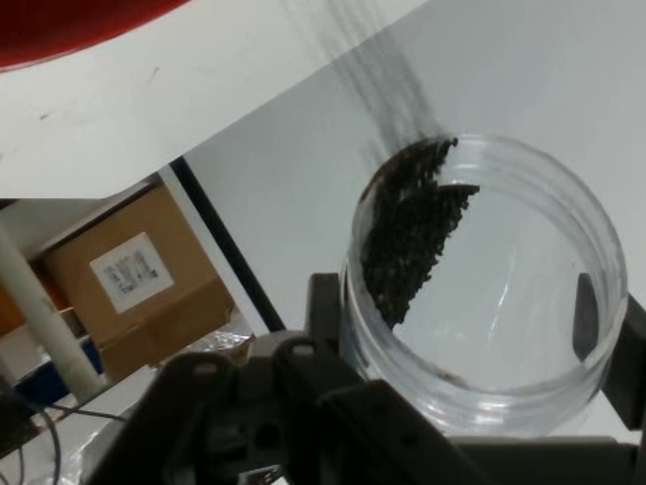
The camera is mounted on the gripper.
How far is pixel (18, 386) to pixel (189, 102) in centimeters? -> 76.5 cm.
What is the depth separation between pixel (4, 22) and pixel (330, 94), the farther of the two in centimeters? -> 83.3 cm.
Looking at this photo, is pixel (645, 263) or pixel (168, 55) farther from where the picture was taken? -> Pixel (645, 263).
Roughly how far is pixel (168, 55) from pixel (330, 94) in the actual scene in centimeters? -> 58.9 cm.
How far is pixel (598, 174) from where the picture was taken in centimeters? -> 95.3 cm.
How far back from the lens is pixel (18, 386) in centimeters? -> 119.4 cm.
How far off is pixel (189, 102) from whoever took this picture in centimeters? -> 58.5 cm.
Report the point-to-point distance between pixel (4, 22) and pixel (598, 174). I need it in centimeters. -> 85.0 cm.
